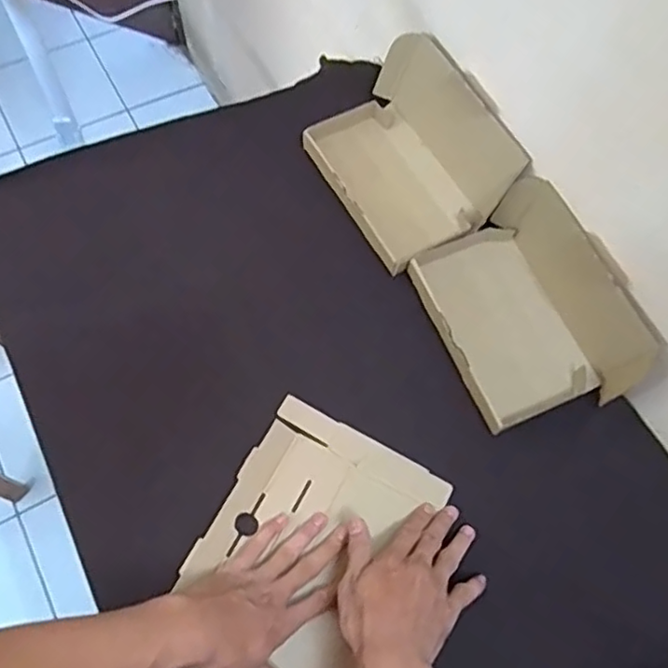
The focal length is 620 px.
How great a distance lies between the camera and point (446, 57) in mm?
678

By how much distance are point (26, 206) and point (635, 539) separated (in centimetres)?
73.1

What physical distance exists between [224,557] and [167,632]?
0.131 m

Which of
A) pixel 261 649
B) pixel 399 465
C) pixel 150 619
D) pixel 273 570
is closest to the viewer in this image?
pixel 150 619

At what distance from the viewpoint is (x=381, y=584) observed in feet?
1.631

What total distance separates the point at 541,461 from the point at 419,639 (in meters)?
0.258

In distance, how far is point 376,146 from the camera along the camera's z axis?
0.754 m

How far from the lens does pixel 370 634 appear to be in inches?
18.15

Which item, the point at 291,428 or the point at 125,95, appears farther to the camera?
the point at 125,95

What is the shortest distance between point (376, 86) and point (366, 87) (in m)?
0.046

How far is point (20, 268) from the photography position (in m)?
0.664

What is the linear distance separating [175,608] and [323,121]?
1.806 ft

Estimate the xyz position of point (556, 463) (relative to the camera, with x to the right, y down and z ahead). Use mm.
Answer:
(235, 136, 656)

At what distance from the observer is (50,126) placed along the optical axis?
4.348 ft

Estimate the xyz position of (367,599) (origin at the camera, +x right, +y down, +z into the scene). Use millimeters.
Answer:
(26, 208, 487)

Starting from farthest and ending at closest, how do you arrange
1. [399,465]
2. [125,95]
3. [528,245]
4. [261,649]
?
[125,95] → [528,245] → [399,465] → [261,649]

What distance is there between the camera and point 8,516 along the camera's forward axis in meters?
1.307

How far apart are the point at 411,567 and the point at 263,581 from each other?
0.423 ft

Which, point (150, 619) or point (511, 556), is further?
point (511, 556)

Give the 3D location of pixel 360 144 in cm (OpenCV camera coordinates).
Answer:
(3.2, -22.9, 74.9)

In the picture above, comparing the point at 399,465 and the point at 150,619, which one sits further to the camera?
the point at 399,465

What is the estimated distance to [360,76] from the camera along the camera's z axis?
81.7 cm

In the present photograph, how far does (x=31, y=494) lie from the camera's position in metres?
1.317
